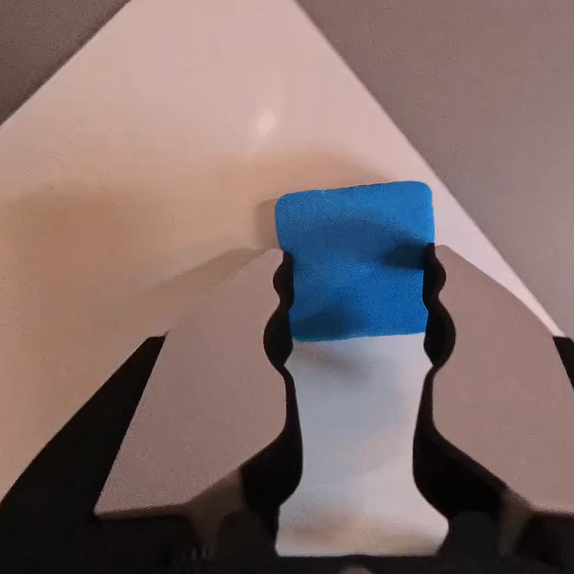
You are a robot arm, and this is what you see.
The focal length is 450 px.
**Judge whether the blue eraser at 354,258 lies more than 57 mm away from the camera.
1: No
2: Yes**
2

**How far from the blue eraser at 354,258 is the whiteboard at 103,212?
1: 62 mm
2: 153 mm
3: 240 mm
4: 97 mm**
4

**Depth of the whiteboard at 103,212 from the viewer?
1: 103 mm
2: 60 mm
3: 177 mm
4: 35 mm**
3

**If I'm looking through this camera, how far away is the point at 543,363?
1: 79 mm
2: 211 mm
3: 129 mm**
1

